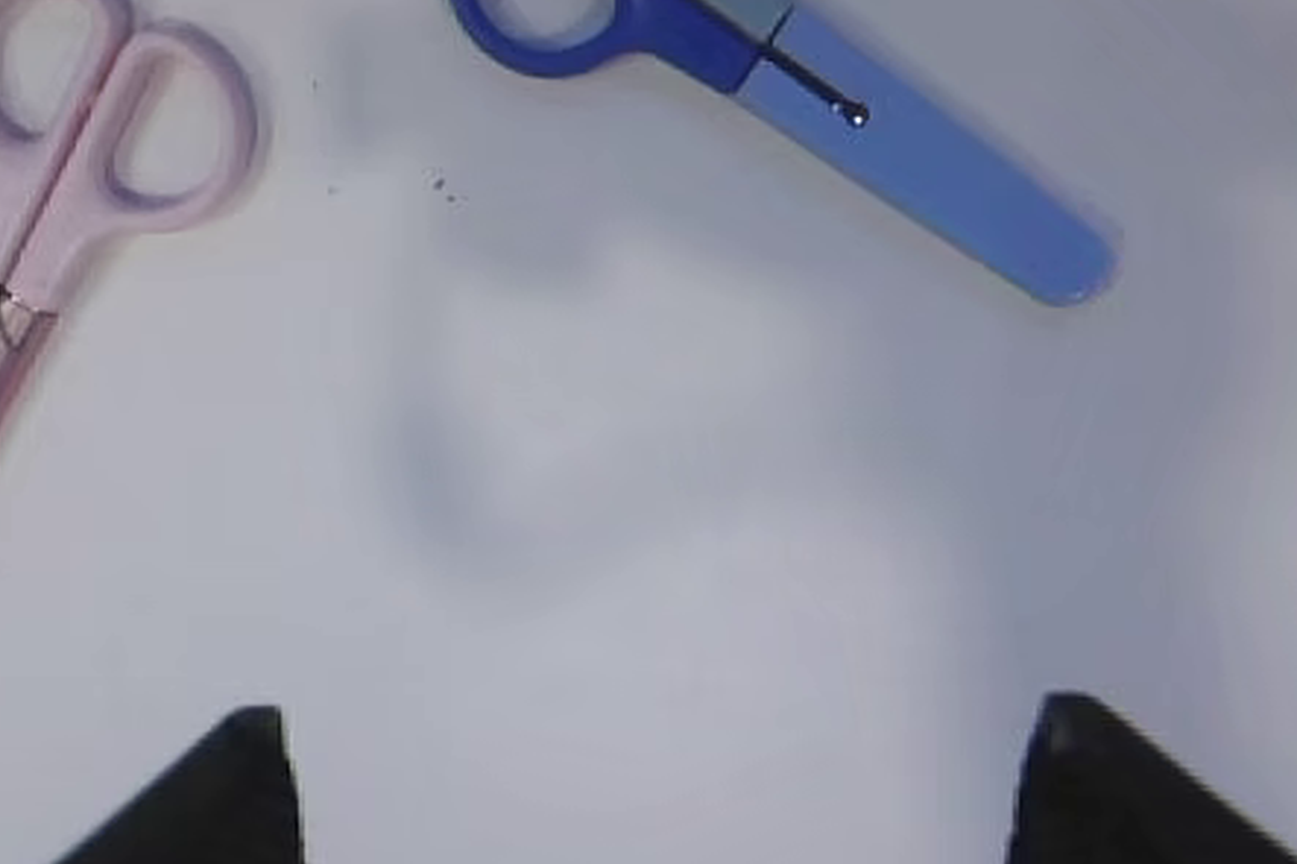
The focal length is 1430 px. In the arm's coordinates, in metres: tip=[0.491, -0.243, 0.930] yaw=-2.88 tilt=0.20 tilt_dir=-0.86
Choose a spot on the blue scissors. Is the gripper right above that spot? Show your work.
Blue scissors: at (774, 57)
Spot straight below the gripper: (699, 394)
Offset right in the picture: about 0.012 m
Offset up in the picture: about 0.057 m
Picture right, in the arm's axes = (cos(yaw), sin(yaw)) = (cos(-2.88), sin(-2.88)) = (-0.966, -0.259)
Picture up, in the arm's axes = (-sin(yaw), cos(yaw)) = (0.259, -0.966)
Move = offset right * picture right + offset up * picture up = 0.012 * (-0.966, -0.259) + 0.057 * (0.259, -0.966) = (0.003, -0.058) m
New position = tip + move = (0.491, -0.243) + (0.003, -0.058) = (0.494, -0.301) m
Distance to move = sqrt(0.003^2 + (-0.058)^2) = 0.058 m
Lined up (within 0.02 m)? 0.058 >= 0.02, so no
